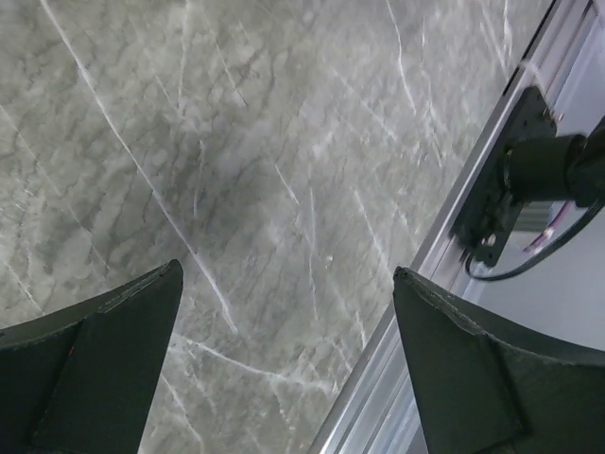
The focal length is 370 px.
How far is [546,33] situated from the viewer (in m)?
0.415

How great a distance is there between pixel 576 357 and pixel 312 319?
212mm

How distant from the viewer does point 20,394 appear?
0.065m

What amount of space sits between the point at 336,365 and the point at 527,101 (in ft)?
1.094

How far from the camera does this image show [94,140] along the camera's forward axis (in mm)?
189

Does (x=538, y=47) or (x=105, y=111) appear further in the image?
(x=538, y=47)

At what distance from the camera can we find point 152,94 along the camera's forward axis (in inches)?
7.98

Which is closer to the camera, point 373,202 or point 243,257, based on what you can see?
point 243,257

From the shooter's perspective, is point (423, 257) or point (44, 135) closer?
point (44, 135)

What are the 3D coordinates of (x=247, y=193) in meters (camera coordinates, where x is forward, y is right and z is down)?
(0.235, -0.034, -0.023)

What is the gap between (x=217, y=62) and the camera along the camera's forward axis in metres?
0.221

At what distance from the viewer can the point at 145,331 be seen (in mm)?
115

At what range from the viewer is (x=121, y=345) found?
0.100 metres

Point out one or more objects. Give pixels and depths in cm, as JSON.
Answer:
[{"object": "aluminium rail", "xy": [378, 379], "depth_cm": 30.1}]

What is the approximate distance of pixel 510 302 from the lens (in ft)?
1.312

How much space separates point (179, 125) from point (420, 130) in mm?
202

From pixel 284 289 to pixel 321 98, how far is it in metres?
0.136

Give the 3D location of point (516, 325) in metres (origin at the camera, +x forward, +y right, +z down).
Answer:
(0.089, 0.052, 0.023)
